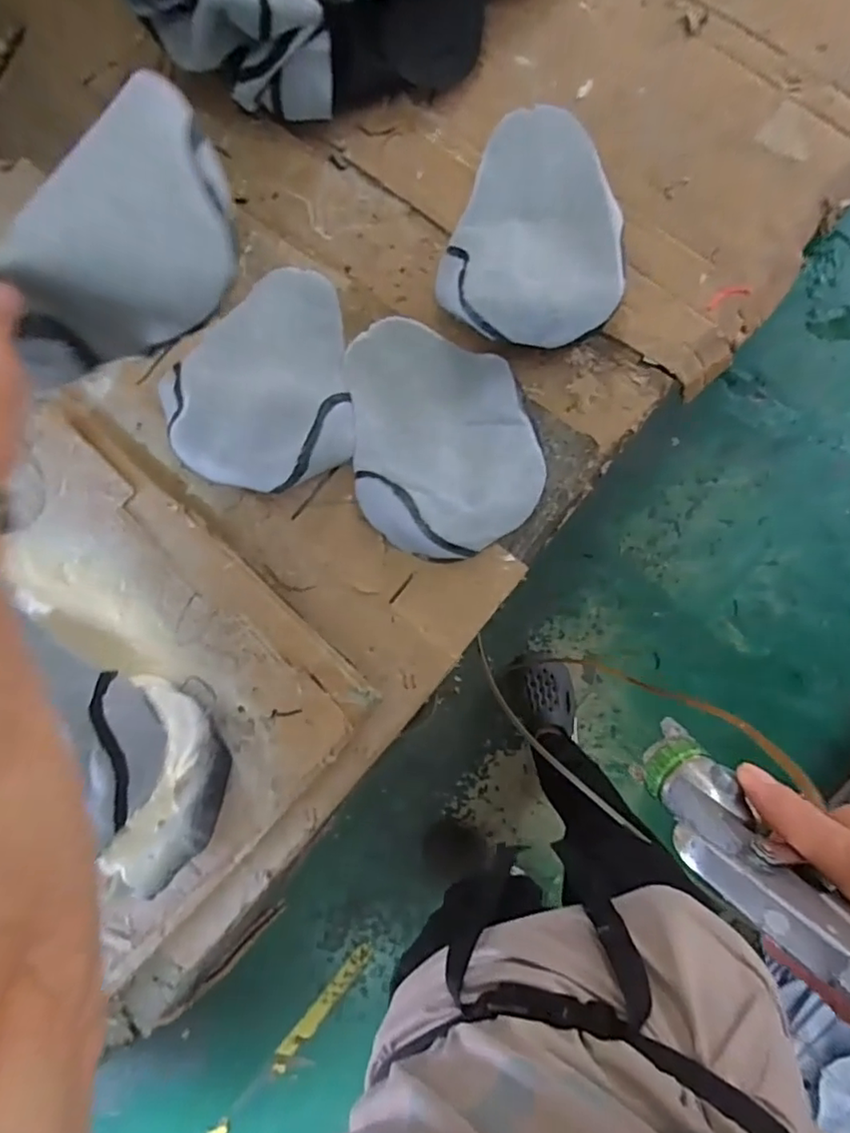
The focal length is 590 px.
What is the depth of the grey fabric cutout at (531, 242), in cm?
65.0
